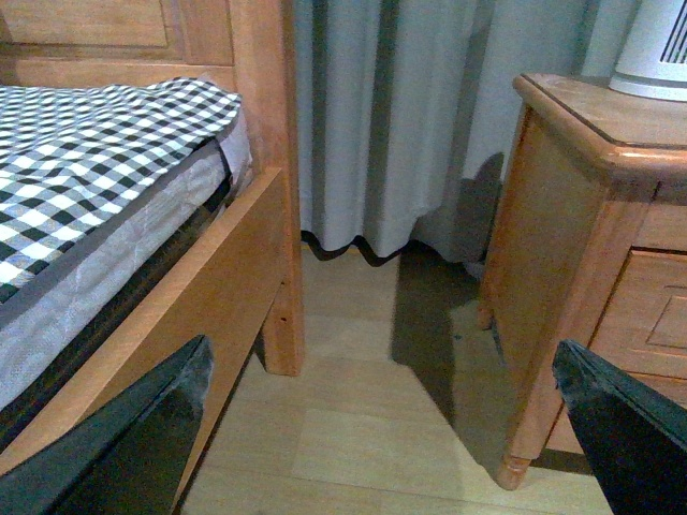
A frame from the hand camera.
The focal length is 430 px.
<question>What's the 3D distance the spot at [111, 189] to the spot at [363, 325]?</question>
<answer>About 67.3 cm</answer>
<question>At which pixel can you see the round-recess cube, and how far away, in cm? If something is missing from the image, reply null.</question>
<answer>null</answer>
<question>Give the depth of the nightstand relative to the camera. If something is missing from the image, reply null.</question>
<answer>About 41.5 cm</answer>
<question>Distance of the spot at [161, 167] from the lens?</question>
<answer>About 32.3 cm</answer>
